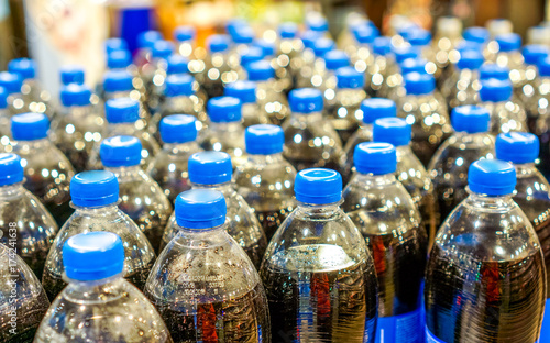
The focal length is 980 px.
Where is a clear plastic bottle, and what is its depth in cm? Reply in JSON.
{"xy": [98, 219], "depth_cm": 60.3}
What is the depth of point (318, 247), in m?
0.590
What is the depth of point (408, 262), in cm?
67.0
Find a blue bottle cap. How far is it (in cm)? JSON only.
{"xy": [92, 256], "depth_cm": 48.9}
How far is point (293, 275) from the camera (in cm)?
58.9
